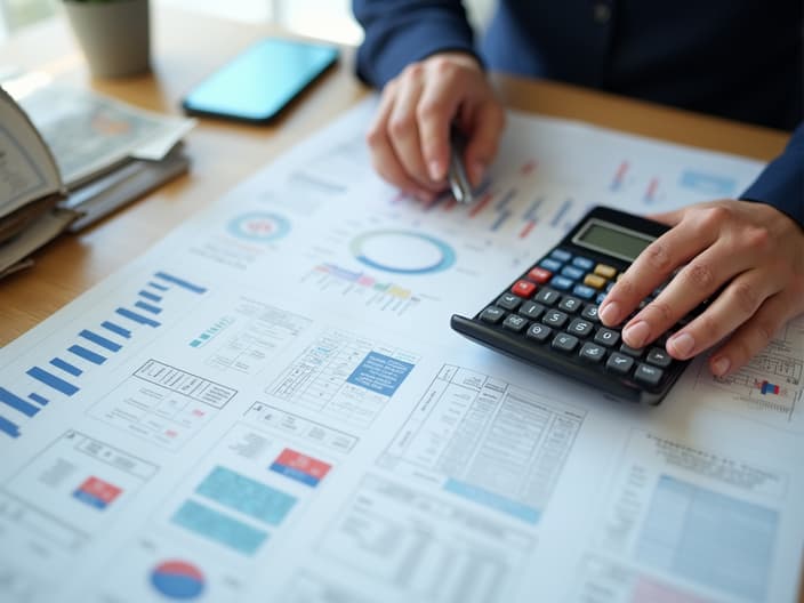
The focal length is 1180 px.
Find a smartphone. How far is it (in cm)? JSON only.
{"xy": [260, 80], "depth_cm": 95.7}
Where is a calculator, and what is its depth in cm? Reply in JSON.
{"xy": [572, 312], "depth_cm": 66.6}
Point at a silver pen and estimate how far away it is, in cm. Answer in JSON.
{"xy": [458, 168], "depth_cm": 81.8}
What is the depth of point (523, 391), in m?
0.639
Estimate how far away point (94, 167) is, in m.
0.803
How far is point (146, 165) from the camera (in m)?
0.829
